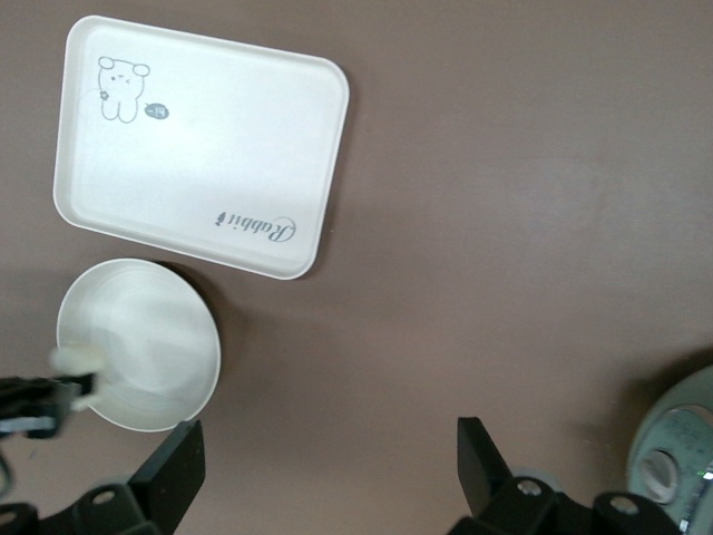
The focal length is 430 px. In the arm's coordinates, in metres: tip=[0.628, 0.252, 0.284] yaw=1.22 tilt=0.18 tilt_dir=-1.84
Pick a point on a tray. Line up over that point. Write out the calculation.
Tray: at (201, 145)
Going straight down, the gripper lands at: (397, 291)
Offset right in the image ≈ -0.205 m
Offset up in the image ≈ 0.152 m
Image right, in the arm's axes = (cos(yaw), sin(yaw)) = (cos(1.22), sin(1.22)) = (0.344, 0.939)
Image up, in the arm's axes = (-sin(yaw), cos(yaw)) = (-0.939, 0.344)
Move = offset right × image right + offset up × image up = -0.205 × (0.344, 0.939) + 0.152 × (-0.939, 0.344) = (-0.213, -0.140) m
New position = tip + move = (0.628, 0.252) + (-0.213, -0.140) = (0.415, 0.112) m
Length of the move = √((-0.213)² + (-0.140)²) = 0.255 m
Lined up to begin with (within 0.02 m)? 0.255 ≥ 0.02, so no
